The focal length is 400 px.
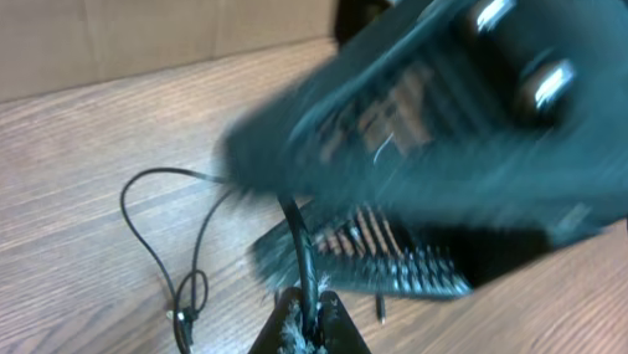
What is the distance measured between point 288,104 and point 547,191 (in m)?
0.050

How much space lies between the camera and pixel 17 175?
432 millimetres

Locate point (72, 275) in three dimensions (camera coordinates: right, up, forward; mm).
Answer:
(-249, -101, 417)

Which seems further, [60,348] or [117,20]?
[117,20]

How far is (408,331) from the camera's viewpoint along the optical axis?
51.6 centimetres

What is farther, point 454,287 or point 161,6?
point 161,6

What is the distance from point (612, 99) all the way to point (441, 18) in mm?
36

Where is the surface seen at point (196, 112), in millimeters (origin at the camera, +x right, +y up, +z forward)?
(-153, 84, 524)

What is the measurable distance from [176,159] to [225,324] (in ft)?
0.663

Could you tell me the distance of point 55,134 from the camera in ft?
1.501

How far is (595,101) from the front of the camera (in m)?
0.070

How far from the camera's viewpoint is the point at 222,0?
1.519 feet

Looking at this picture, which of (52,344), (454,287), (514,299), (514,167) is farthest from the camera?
(514,299)

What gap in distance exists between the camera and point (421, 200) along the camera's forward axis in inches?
2.83

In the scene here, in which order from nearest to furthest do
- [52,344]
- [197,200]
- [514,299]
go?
[52,344]
[197,200]
[514,299]

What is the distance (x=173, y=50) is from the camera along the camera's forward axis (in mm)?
504

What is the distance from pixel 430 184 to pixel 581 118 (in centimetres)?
2.9

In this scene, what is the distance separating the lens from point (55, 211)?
16.98 inches

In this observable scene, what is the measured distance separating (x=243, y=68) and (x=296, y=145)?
1.719 feet

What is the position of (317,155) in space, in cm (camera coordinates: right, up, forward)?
(0.1, 0.4, 7.6)

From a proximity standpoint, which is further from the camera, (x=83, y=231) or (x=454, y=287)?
(x=83, y=231)

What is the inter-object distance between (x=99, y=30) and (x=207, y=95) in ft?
0.494

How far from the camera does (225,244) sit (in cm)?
47.8
